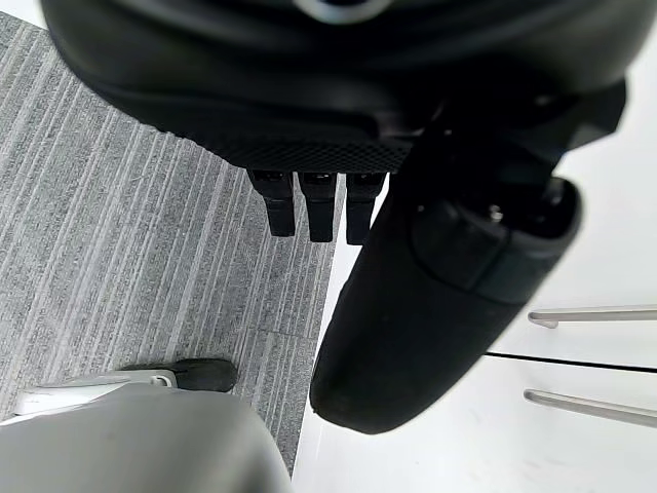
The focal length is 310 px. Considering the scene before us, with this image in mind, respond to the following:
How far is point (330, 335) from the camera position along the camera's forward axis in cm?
6.3

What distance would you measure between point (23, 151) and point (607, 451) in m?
0.868

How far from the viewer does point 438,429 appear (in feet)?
1.119

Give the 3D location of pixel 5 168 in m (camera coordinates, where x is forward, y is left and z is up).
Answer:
(0.507, 0.577, 0.155)

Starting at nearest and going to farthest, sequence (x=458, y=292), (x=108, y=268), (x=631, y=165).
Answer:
(x=458, y=292) < (x=631, y=165) < (x=108, y=268)

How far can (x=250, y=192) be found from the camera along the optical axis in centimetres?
69.2

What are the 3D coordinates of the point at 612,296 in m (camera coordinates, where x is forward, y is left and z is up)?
(0.237, -0.207, -0.028)

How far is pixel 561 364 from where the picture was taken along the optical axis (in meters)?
0.259

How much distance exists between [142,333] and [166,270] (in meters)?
0.121

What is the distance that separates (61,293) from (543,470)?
2.289ft

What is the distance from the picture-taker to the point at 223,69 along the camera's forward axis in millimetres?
43

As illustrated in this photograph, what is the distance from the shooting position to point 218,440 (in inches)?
6.25

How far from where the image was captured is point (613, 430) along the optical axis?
0.210m

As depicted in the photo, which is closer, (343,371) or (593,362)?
(343,371)

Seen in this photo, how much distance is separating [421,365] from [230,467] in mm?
142

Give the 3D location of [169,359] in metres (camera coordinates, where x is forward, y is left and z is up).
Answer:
(0.570, 0.324, -0.185)

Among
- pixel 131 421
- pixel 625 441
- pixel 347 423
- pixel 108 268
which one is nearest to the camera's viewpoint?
pixel 347 423

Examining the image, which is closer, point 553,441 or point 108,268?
point 553,441

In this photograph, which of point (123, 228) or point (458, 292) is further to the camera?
point (123, 228)

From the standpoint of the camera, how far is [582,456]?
221mm

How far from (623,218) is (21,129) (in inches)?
33.97

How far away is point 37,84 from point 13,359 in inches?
19.16

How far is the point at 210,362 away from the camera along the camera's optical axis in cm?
58.1
